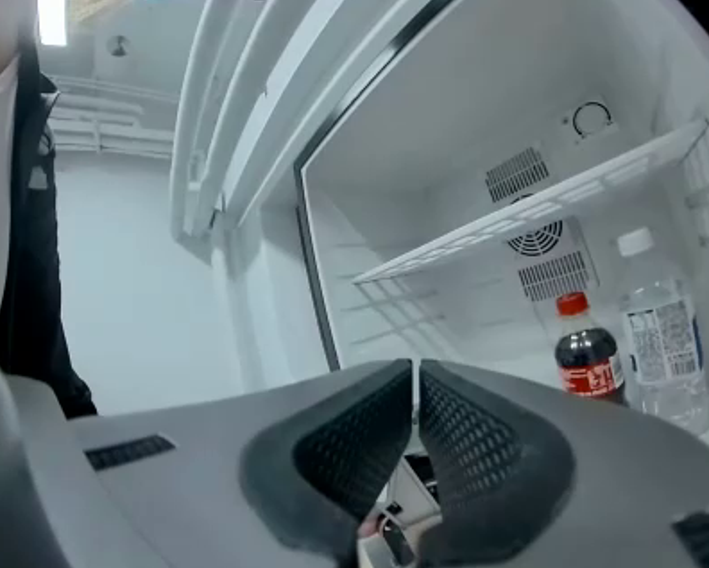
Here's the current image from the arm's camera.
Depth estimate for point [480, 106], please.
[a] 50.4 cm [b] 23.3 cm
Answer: [b]
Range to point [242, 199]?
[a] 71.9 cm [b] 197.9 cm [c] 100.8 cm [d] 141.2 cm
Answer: [b]
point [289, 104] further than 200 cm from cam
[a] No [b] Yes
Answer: [a]
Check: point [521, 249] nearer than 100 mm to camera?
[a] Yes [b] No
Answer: [b]
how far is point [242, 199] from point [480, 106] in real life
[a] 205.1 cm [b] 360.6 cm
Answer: [a]
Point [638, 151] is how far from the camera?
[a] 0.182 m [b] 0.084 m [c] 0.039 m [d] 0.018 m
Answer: [b]
